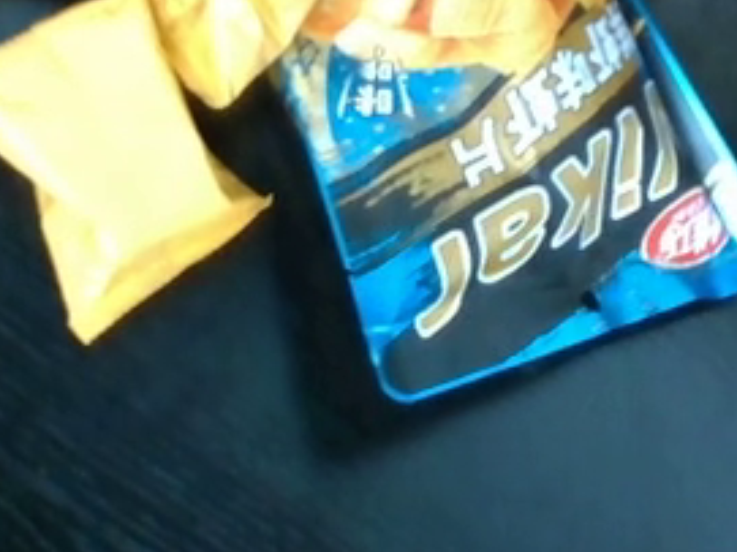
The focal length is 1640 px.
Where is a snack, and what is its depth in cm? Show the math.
Pixel: (134, 197)
Opposite edges: (28, 30), (175, 275)
Apparent span = sqrt((175 - 28)^2 + (275 - 30)^2) = 286 px
Physical span: about 8.3 cm
Distance from the camera = focal length * physical span / apparent span = 1640 * 8.3 / 286 = 47.6 cm
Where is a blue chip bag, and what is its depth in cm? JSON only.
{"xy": [534, 186], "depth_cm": 47.3}
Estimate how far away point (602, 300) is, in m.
0.498
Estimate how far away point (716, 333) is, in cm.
52.9
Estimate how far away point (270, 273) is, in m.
0.506
